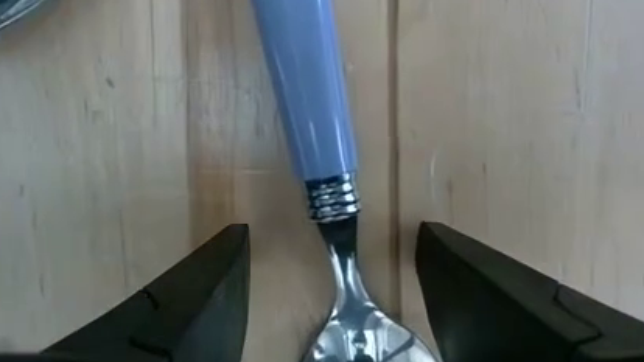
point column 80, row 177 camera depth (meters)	0.111
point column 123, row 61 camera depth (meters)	0.107
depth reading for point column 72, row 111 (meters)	0.109
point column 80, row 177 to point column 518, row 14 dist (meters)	0.101
